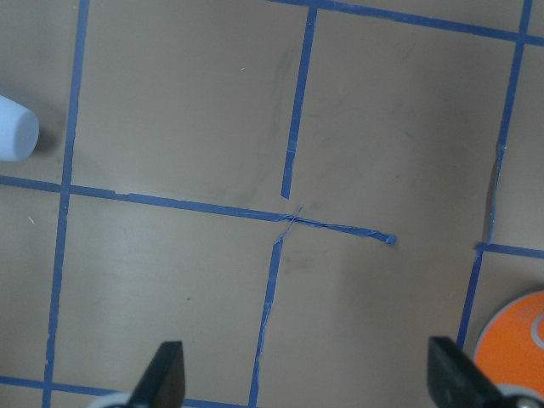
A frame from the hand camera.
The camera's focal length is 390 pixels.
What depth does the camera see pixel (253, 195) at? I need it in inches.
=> around 17 in
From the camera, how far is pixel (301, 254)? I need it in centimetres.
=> around 45 cm
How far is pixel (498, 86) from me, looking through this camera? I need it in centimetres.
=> around 44 cm
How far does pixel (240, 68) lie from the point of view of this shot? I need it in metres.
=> around 0.43 m
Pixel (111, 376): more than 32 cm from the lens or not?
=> yes
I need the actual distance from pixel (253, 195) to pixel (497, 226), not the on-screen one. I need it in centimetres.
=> around 29 cm
